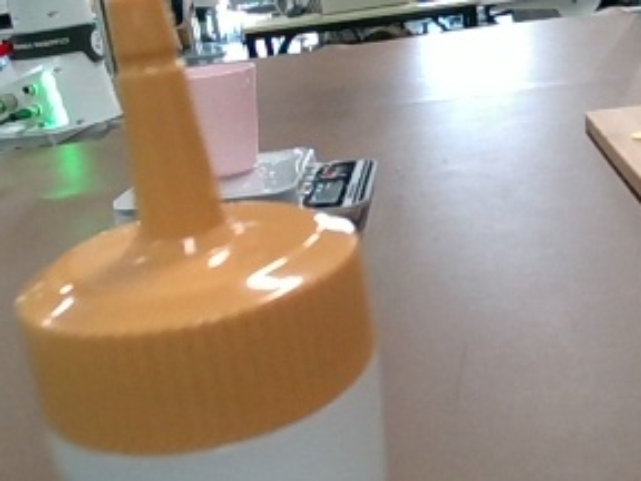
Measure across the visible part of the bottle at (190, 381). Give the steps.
Physical size ≈ 4.7 cm
Edge pixels: (44, 408), (372, 348)
Size in pixels = √((372 - 44)² + (408 - 348)²) = 333 px
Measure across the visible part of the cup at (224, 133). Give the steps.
Physical size ≈ 8.9 cm
Edge pixels: (221, 66), (227, 177)
Size in pixels = √((227 - 221)² + (177 - 66)²) = 111 px
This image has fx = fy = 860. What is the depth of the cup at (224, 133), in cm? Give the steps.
Distance from the camera = focal length × physical size / size in pixels = 860 × 8.9 / 111 = 69.0 cm
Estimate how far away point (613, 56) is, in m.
1.27
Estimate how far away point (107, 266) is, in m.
0.12
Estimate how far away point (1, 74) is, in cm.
121.8
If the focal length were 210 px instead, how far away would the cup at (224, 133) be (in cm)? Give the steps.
Distance from the camera = focal length × physical size / size in pixels = 210 × 8.9 / 111 = 16.8 cm
